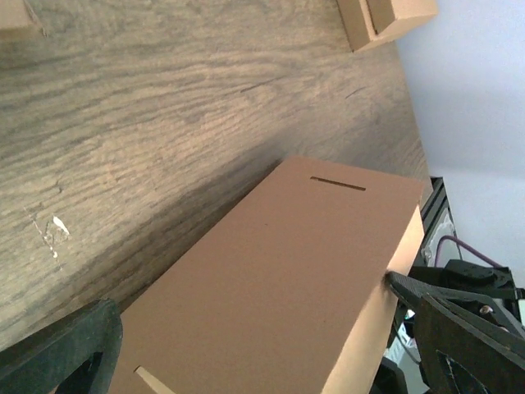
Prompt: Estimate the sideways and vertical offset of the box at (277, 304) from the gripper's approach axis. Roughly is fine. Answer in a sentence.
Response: Go 1 cm to the right and 5 cm down.

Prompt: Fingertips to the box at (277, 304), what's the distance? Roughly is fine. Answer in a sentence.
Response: I'd put it at 8 cm.

